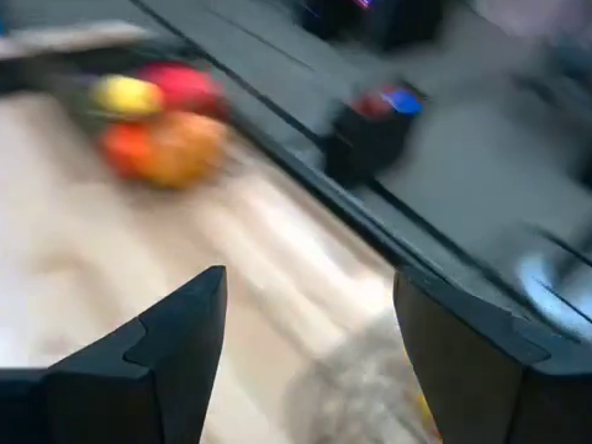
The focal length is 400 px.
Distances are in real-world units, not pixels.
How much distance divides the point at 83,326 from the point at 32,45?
47.0cm

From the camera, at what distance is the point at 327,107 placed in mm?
2386

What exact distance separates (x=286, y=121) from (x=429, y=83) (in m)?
1.31

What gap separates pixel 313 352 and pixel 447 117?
2.53m

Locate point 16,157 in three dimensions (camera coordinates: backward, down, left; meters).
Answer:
(-0.410, -0.069, 0.296)

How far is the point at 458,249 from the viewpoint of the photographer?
1.70 meters

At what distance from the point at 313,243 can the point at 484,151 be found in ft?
7.35

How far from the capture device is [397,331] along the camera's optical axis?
0.34 m

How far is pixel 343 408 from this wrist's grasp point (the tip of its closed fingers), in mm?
212

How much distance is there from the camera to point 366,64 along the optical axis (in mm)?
2961

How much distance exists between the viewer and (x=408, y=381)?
0.31 meters

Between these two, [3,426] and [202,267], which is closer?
[3,426]

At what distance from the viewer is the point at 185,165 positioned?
0.40 m

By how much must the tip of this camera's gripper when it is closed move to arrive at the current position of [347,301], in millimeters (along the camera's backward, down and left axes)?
(-244, 52, -38)

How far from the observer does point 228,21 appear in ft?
10.34

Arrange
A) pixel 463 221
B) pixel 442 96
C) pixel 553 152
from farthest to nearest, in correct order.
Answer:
pixel 442 96 → pixel 553 152 → pixel 463 221

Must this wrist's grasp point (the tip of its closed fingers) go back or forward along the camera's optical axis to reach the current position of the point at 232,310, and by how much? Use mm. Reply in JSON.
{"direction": "forward", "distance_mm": 217}

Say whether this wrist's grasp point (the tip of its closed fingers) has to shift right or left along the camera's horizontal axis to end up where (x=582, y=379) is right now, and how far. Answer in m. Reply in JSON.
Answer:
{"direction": "right", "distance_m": 0.029}

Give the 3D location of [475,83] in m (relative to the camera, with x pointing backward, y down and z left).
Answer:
(-3.030, -1.043, -1.345)

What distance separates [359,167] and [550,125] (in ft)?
5.77

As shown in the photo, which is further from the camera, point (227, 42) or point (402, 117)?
point (227, 42)

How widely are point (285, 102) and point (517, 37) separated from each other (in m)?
2.44

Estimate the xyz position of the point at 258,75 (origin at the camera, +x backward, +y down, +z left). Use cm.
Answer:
(-254.2, -93.3, 24.1)

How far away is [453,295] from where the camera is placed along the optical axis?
3.38 inches

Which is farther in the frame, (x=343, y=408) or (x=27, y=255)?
(x=27, y=255)

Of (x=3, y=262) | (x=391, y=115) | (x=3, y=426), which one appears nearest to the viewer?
(x=3, y=426)

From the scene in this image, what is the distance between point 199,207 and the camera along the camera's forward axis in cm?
40.4
